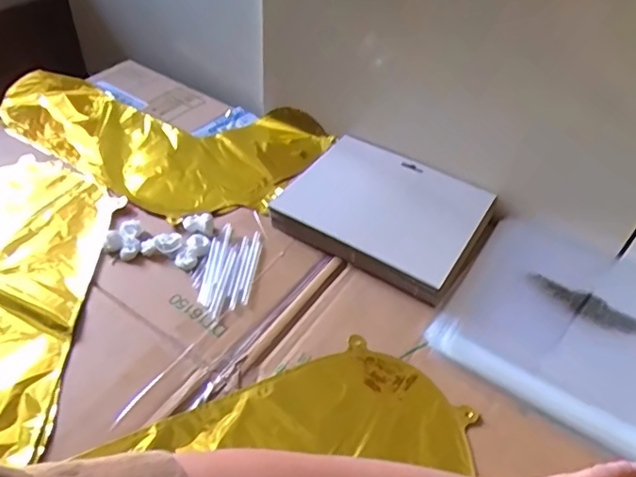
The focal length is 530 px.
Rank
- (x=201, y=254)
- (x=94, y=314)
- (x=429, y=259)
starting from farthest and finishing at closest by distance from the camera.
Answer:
(x=429, y=259), (x=201, y=254), (x=94, y=314)

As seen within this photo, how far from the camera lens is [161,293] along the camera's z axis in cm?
49.1

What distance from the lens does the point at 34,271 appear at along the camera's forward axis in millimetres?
496

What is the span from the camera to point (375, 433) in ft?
1.35

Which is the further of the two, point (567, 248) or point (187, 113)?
point (187, 113)

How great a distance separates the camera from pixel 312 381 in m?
0.44

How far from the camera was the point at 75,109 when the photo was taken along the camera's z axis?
28.47 inches

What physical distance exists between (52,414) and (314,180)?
34.6 centimetres

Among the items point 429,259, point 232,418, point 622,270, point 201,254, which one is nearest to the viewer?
point 232,418

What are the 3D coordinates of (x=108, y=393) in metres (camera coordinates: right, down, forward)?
(-0.167, 0.124, 0.420)

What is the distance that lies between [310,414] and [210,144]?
14.97 inches

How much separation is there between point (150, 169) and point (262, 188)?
0.442 feet

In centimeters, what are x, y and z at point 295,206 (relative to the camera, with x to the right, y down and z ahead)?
(-2.5, -3.5, 59.3)

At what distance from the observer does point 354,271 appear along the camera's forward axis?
1.753ft

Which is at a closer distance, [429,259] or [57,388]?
[57,388]

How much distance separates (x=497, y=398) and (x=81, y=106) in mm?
641

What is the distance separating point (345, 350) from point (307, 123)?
13.58 inches

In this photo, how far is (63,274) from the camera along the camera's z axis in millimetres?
496

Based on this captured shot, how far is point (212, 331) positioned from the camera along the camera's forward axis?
47.1 centimetres

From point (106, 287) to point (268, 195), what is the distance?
0.668ft

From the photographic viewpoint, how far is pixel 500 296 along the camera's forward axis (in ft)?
1.95

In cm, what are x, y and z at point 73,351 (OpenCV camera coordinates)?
(-20.5, 9.5, 44.3)

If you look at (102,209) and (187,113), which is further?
(187,113)
